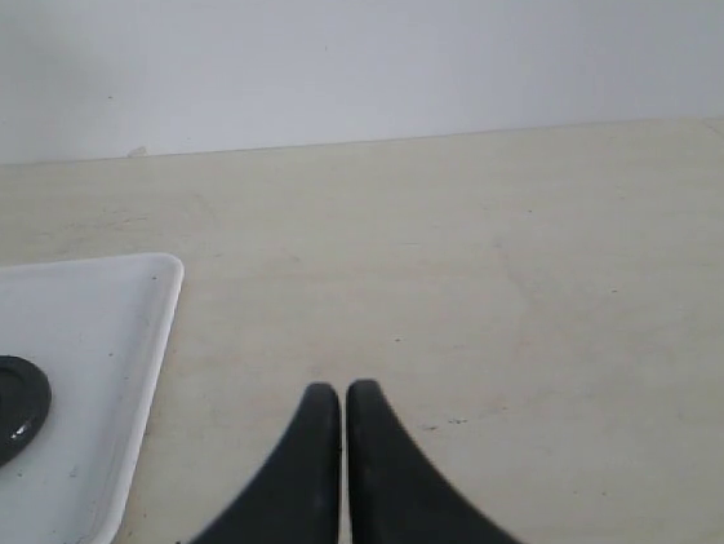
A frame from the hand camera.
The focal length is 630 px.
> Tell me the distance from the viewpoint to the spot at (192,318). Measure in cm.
~43.8 centimetres.
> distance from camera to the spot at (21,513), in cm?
~31.6 centimetres.
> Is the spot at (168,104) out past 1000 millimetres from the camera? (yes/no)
No.
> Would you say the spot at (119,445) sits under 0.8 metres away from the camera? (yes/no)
Yes.
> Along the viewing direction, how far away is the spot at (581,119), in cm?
~66.3 centimetres.
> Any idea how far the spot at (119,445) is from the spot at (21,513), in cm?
~5.4 centimetres.
